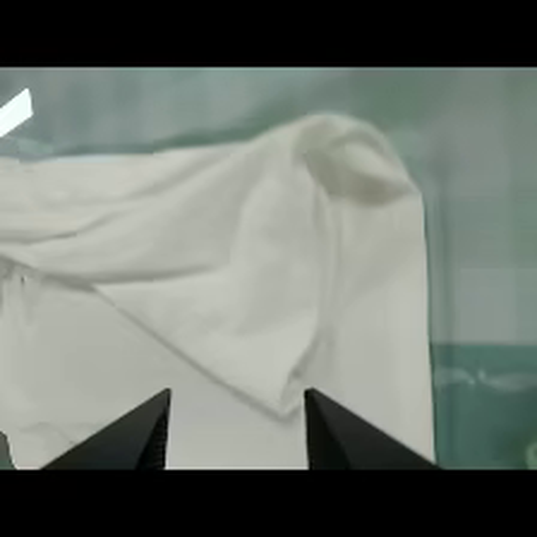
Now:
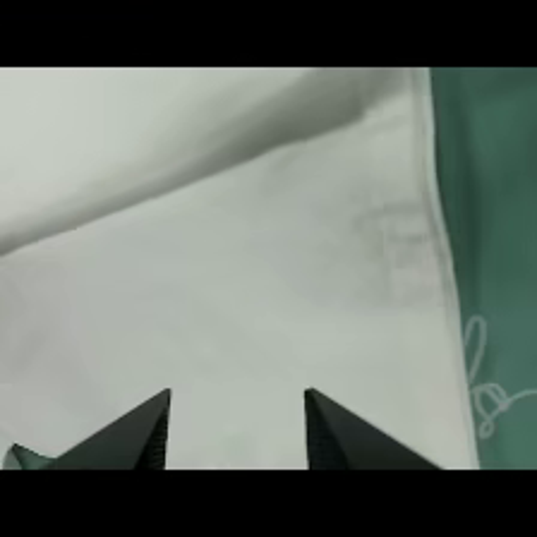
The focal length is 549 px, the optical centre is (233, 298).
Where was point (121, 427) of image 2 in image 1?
on the gripper
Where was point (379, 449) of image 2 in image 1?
on the gripper
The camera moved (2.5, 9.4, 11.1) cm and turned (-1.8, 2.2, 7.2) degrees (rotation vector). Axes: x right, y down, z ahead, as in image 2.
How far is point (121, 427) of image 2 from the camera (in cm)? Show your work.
In image 1: it moves with the camera, so can't triangulate
Depth ≈ 15.6 cm
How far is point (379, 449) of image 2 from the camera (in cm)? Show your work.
In image 1: it moves with the camera, so can't triangulate
Depth ≈ 14.3 cm
